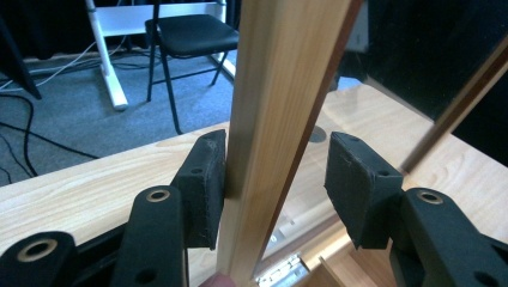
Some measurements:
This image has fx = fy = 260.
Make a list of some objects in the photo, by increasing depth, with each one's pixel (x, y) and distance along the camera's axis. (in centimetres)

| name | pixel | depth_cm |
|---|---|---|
| black folding chair | [186, 36] | 107.0 |
| white metal desk frame | [104, 22] | 136.5 |

